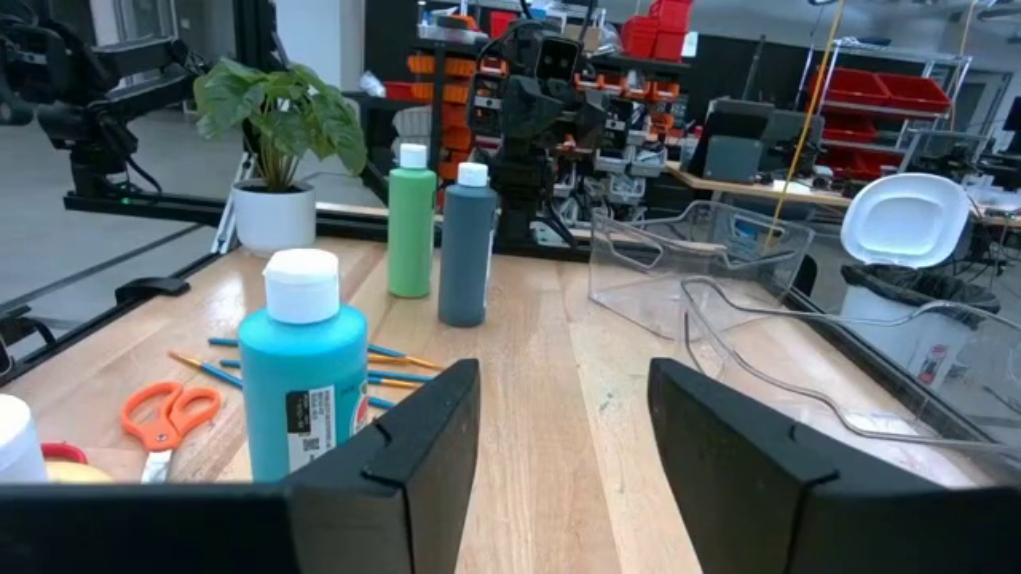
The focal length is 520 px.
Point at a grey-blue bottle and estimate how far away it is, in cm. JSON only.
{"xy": [469, 204], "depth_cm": 47.6}
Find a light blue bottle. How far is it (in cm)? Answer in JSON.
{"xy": [303, 337], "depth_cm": 19.6}
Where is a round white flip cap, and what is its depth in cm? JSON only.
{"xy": [303, 270], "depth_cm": 19.6}
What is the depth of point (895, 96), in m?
4.227
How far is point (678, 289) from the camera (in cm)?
56.9
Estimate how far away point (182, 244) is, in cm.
319.7
